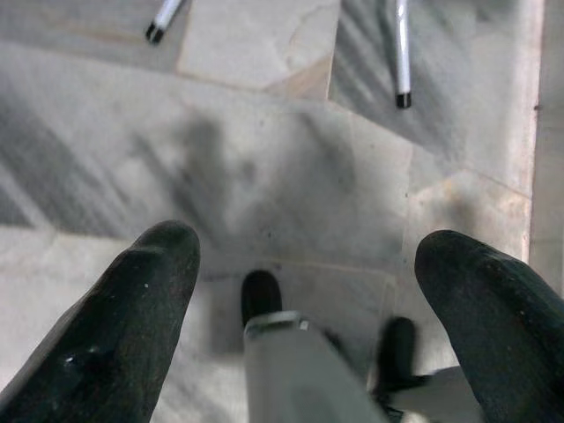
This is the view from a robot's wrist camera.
The distance between the camera and the point at (417, 40) comes out to 0.774 m.
The estimated depth of the marble floor located at (282, 168) from the camera is 0.675 m.
Of the point at (467, 169) and the point at (51, 115), the one with the larger depth is the point at (467, 169).
In this image, the depth of the point at (460, 246) is roughly 0.085 m.
